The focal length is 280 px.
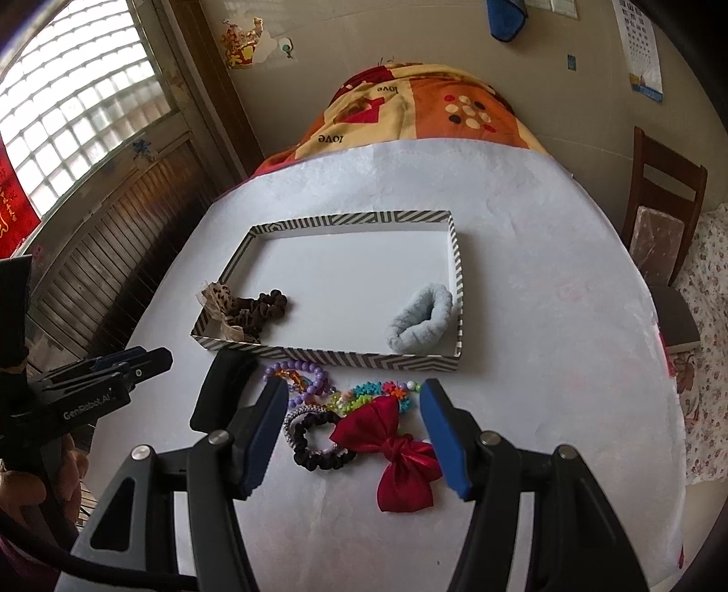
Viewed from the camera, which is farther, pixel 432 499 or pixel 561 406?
pixel 561 406

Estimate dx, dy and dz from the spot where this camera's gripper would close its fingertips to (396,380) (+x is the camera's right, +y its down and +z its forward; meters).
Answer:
(0.043, 0.033, 0.140)

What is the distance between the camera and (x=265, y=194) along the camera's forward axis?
20.53 inches

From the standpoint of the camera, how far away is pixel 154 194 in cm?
52.6

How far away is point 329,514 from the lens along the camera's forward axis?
0.20m

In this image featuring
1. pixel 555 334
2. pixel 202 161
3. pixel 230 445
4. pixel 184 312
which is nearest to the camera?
pixel 230 445

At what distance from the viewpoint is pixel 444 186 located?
16.35 inches

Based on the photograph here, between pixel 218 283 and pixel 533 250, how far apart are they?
0.45 meters

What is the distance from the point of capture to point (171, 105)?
0.48 m

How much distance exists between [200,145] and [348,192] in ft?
1.79

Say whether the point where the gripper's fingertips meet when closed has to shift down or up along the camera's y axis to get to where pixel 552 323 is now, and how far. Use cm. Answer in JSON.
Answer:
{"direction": "up", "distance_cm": 2.2}

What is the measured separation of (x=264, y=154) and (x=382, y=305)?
0.83 metres

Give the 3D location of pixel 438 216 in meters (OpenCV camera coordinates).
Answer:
(0.123, -0.133, 0.365)

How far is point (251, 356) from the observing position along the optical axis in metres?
0.31

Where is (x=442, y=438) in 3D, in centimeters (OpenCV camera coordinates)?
(3.1, 4.4, 8.6)

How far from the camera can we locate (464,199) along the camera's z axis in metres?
0.40

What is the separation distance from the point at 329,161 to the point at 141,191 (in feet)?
1.52

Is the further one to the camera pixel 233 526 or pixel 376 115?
pixel 376 115

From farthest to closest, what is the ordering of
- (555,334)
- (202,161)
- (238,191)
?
(202,161) > (238,191) > (555,334)

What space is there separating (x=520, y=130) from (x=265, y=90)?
2.387 ft

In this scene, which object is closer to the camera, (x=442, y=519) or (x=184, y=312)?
(x=442, y=519)

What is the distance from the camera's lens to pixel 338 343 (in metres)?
0.31

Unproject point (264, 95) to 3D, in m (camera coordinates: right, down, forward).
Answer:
(-0.275, -0.676, 0.650)

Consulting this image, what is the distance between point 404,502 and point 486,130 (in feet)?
2.04

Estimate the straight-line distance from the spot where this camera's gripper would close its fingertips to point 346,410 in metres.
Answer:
0.14

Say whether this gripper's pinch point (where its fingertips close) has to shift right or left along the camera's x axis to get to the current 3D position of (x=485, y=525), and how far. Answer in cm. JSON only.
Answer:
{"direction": "right", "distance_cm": 2.9}

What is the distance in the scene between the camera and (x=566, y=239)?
0.32m
